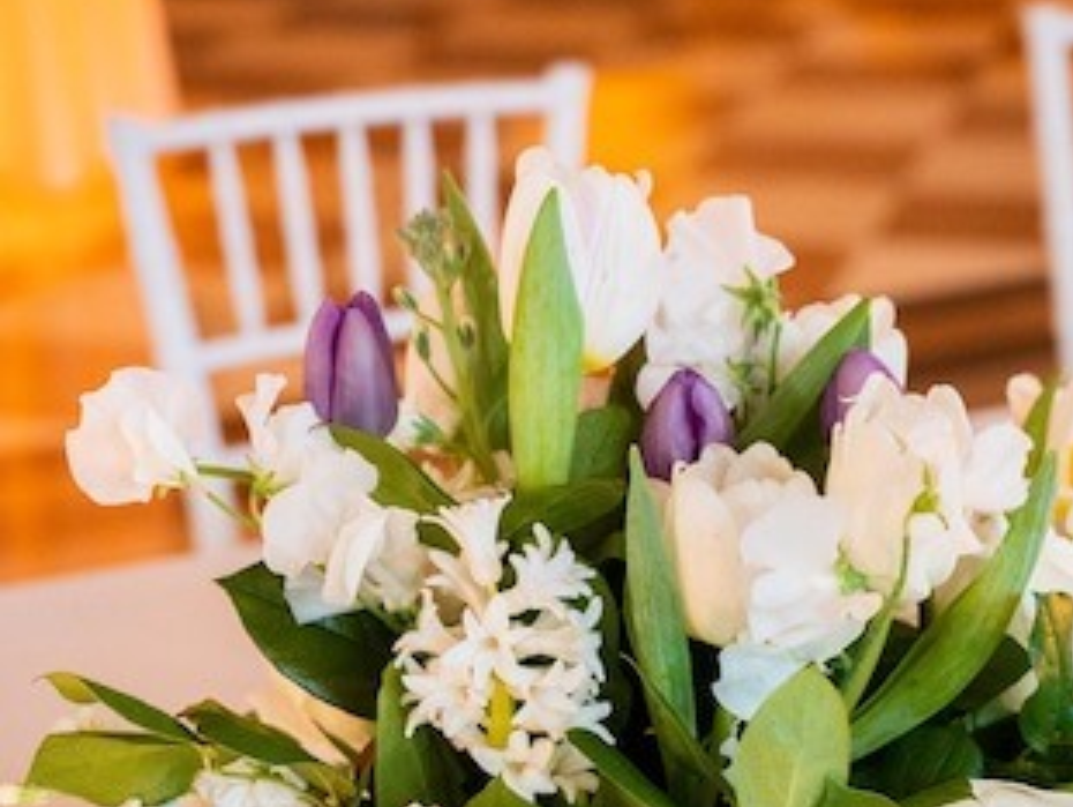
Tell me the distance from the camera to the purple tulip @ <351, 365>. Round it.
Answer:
1.3 metres
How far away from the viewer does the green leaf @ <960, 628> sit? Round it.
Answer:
1.3 metres
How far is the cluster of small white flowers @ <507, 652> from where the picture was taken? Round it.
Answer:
1.2 metres
